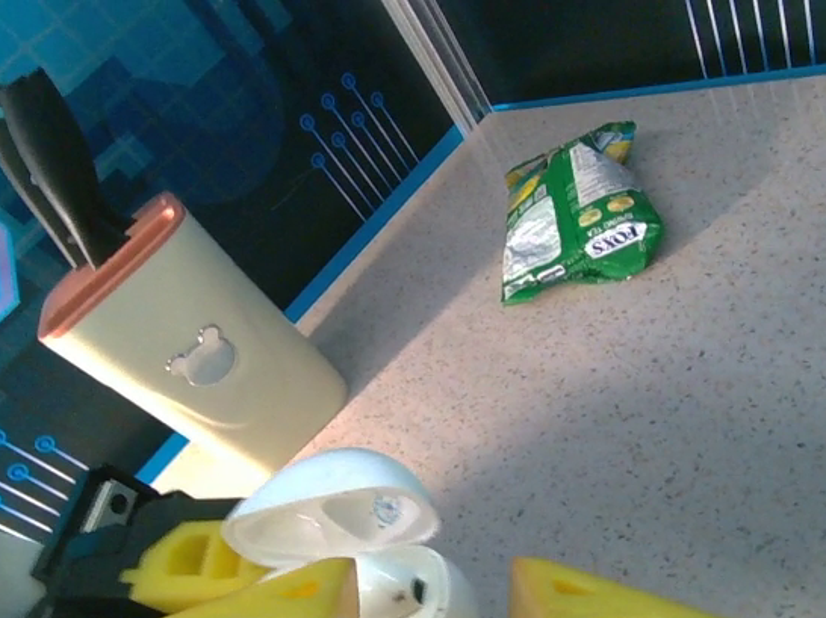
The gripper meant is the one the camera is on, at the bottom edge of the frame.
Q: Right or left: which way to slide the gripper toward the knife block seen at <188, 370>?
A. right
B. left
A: B.
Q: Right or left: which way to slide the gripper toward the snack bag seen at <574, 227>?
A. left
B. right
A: B.
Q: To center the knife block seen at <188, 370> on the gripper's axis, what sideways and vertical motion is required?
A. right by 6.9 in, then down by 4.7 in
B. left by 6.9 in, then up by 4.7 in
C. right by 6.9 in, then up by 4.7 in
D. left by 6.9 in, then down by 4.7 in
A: D.
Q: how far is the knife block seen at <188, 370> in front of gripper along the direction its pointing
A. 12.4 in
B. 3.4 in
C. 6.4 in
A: A.
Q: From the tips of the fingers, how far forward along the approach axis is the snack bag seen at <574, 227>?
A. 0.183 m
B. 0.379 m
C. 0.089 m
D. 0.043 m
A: B.
